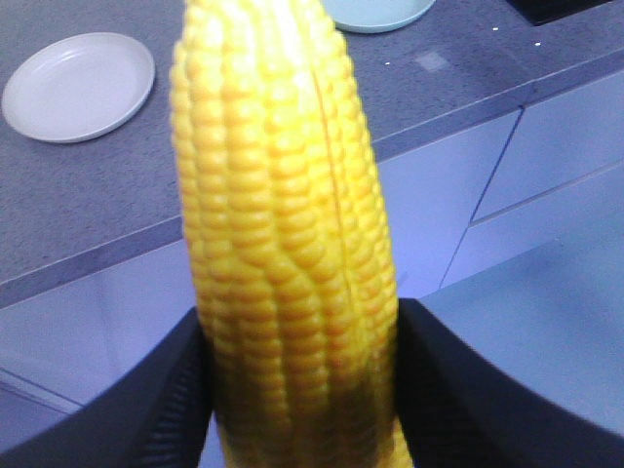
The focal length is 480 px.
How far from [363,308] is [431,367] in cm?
1.6

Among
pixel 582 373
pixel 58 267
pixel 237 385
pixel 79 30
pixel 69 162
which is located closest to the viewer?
pixel 237 385

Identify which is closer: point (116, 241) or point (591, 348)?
point (116, 241)

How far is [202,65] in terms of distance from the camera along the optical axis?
0.086m

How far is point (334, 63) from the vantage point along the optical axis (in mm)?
92

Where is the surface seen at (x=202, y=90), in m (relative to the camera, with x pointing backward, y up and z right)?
(-0.087, 0.022, -0.018)

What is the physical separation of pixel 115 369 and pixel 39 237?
1.158 feet

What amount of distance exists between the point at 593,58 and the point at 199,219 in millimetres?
690

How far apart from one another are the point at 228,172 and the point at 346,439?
6.0 cm

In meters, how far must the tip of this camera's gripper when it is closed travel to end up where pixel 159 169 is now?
0.473

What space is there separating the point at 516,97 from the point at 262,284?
62.9cm

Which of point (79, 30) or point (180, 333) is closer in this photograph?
point (180, 333)

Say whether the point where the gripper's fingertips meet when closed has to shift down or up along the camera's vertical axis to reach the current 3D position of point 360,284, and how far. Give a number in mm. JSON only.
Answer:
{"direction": "up", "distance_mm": 18}

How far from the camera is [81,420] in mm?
71

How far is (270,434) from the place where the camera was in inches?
3.90

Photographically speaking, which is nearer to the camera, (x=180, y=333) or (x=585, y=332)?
(x=180, y=333)

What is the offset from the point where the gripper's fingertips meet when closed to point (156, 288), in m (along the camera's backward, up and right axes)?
(-0.510, -0.066, -0.190)

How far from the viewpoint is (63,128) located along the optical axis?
0.588 meters

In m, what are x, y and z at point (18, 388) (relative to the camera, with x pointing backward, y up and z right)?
(-0.710, -0.254, -0.415)

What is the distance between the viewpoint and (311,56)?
0.290 ft

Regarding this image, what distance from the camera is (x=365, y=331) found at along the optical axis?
0.077 metres

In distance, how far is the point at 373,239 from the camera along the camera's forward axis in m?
0.090

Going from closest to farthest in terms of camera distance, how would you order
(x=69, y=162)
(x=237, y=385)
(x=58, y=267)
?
1. (x=237, y=385)
2. (x=58, y=267)
3. (x=69, y=162)

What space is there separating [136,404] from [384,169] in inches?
22.95

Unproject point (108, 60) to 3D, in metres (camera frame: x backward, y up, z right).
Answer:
(-0.644, 0.205, -0.257)

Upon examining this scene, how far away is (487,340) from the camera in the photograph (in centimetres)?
134.5

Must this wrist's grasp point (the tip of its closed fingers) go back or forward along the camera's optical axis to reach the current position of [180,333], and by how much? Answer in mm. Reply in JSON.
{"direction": "back", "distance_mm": 21}
